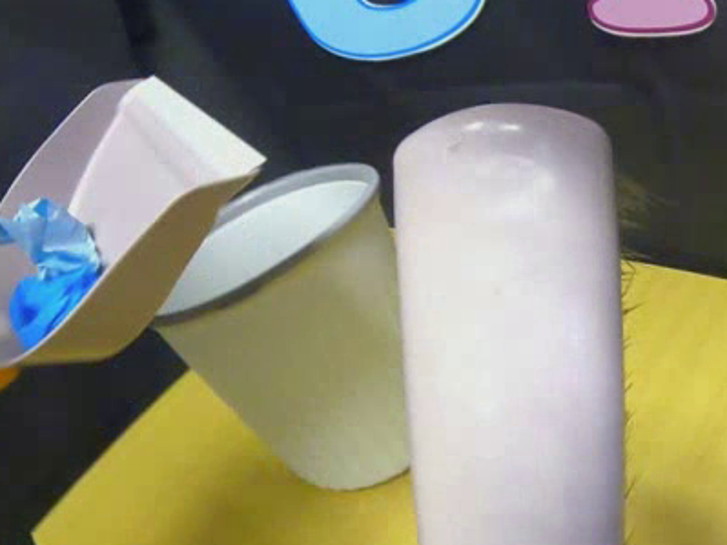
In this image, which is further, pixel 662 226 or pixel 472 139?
pixel 662 226

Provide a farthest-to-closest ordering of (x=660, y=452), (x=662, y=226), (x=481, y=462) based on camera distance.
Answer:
(x=662, y=226) → (x=660, y=452) → (x=481, y=462)

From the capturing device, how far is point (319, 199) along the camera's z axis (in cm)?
55.5

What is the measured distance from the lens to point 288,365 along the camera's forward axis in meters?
0.43

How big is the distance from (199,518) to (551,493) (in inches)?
21.78

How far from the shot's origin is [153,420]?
742 mm

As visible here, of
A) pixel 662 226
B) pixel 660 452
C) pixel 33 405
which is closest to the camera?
pixel 660 452

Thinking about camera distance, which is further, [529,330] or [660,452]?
[660,452]

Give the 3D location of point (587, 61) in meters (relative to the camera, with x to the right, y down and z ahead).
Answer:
(0.182, -0.230, 0.478)

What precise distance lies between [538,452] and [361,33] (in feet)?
2.18

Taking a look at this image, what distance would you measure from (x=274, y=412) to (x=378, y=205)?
0.655 feet

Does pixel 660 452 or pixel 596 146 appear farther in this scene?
pixel 660 452

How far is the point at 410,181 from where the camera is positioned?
0.10 metres

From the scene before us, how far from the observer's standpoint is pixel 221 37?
834 mm

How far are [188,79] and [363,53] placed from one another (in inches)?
18.14

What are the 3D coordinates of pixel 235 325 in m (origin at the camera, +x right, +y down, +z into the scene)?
(-0.090, 0.038, 0.407)

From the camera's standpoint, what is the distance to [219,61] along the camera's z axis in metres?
0.88

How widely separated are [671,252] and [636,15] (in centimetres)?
28.4

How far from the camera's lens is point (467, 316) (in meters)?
0.09

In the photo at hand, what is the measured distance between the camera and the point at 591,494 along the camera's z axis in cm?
8.0

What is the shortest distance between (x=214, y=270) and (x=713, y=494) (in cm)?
48.1

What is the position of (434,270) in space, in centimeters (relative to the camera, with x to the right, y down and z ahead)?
(1.1, 0.0, 9.5)

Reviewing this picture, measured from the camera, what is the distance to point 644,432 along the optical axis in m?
0.40
